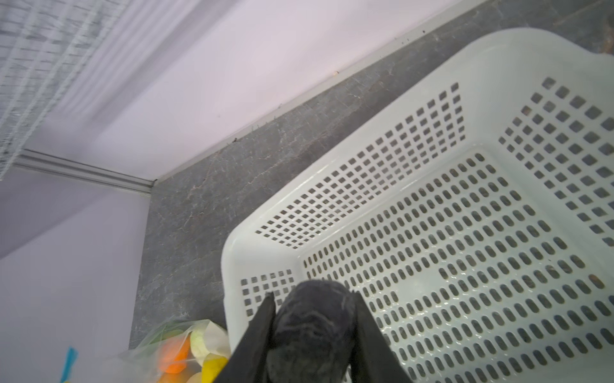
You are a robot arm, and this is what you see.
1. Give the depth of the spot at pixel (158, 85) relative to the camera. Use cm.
The camera is 38.0 cm from the spot at pixel (158, 85).
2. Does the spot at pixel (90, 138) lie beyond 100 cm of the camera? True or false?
false
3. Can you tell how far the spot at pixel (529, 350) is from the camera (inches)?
7.3 in or so.
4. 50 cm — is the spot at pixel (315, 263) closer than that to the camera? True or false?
true
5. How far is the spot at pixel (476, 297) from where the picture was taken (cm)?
Close to 21.0 cm.
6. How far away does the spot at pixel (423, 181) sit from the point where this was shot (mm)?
Its depth is about 258 mm.
